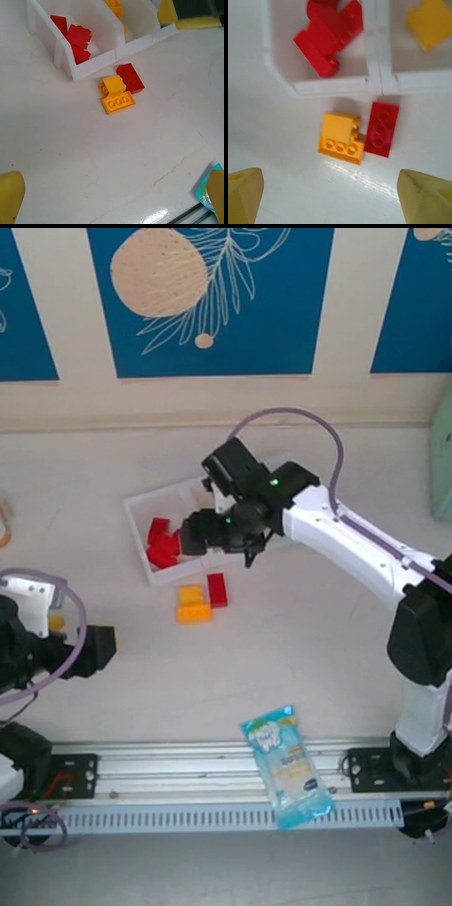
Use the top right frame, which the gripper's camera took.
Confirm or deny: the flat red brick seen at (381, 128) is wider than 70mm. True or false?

false

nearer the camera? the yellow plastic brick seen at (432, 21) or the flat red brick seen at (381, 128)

the yellow plastic brick

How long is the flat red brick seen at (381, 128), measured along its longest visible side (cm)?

6.4cm

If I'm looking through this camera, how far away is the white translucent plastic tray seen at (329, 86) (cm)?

21.8cm

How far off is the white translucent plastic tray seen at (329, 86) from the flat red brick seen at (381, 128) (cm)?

8.0cm

